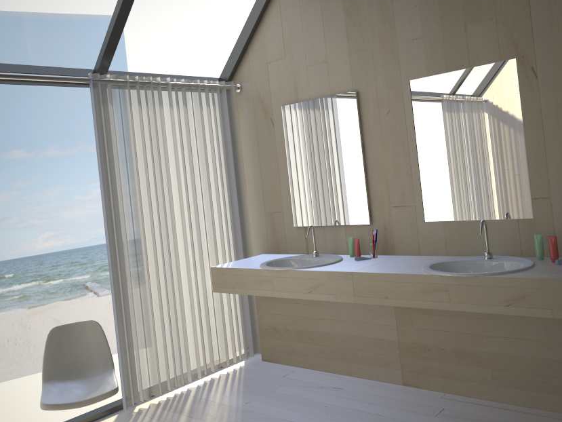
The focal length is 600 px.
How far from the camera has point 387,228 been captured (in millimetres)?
3824

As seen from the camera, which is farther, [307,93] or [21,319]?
[21,319]

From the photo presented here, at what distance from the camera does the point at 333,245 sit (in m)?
4.13

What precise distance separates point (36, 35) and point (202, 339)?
11.3m

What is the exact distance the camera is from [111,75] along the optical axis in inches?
149

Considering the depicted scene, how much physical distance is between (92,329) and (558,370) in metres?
2.47

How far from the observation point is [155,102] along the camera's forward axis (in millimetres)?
4035

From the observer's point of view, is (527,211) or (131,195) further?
(131,195)

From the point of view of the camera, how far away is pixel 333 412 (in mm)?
3457

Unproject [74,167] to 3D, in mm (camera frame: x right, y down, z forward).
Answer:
(-4660, -980, 13630)

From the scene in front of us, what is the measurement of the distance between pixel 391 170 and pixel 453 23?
956 mm

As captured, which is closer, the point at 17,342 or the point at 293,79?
the point at 293,79

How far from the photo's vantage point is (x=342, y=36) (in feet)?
12.7

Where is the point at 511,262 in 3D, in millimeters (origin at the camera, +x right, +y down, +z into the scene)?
(1190, 267, 3101)

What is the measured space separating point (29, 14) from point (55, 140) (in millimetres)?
2836

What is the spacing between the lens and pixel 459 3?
10.9 feet

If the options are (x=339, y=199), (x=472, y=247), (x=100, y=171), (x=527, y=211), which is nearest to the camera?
(x=527, y=211)

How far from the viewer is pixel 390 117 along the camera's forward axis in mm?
3706

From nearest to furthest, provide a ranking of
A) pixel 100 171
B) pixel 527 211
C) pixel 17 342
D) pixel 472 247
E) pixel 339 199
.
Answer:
pixel 527 211 < pixel 472 247 < pixel 100 171 < pixel 339 199 < pixel 17 342

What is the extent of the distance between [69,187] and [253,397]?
10911 millimetres

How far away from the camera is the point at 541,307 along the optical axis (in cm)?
270

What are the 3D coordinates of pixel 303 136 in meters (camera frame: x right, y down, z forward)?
(0.16, -0.52, 4.17)

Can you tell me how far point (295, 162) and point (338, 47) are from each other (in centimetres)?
86
